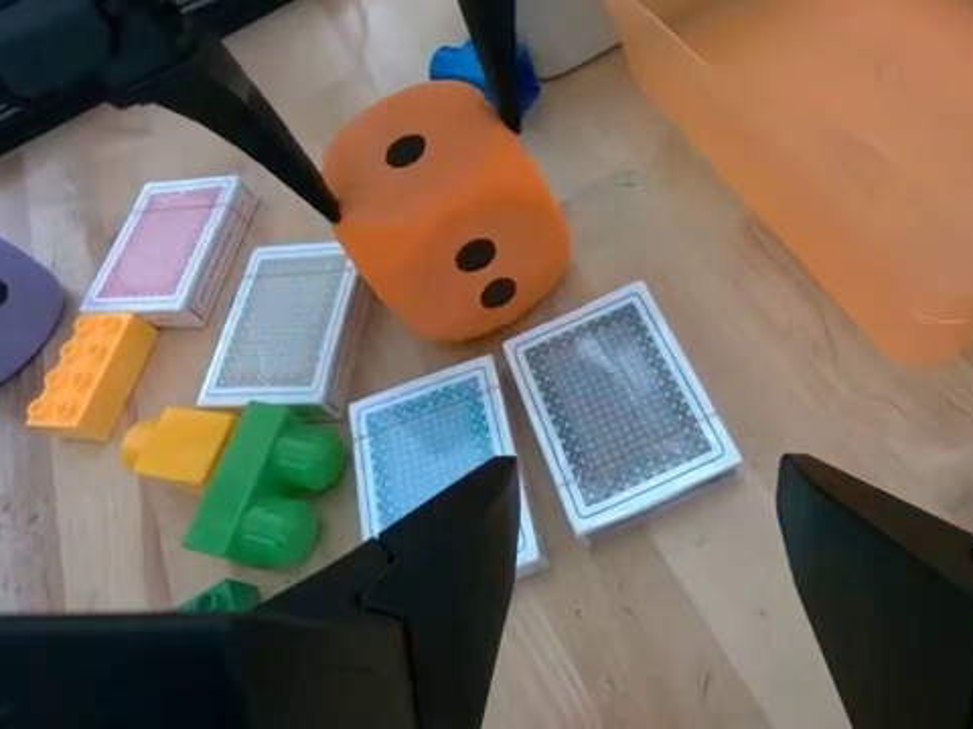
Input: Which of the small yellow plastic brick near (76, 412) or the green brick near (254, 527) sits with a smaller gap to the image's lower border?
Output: the green brick
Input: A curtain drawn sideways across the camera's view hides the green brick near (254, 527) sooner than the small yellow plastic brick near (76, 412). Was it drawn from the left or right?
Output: right
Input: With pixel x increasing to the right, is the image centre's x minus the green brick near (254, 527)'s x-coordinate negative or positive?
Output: positive
